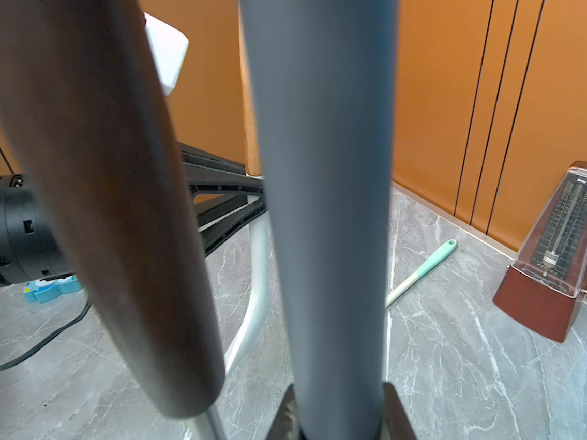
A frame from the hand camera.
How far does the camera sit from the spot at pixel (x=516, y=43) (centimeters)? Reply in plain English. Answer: From the viewpoint of this photo, the spot at pixel (x=516, y=43) is 45.1cm away.
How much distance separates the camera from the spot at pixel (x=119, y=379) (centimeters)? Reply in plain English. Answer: Along the camera's viewing axis, the spot at pixel (x=119, y=379) is 45.2cm out.
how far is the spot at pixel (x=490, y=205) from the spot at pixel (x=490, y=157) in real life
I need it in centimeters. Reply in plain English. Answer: The Euclidean distance from the spot at pixel (x=490, y=157) to the spot at pixel (x=490, y=205) measures 8.3cm.
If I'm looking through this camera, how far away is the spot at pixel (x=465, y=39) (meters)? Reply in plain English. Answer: The spot at pixel (x=465, y=39) has a depth from the camera of 0.517m.
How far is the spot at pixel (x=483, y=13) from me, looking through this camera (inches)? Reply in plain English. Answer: In camera coordinates, the spot at pixel (x=483, y=13) has a depth of 18.8in.
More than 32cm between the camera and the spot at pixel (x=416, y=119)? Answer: yes
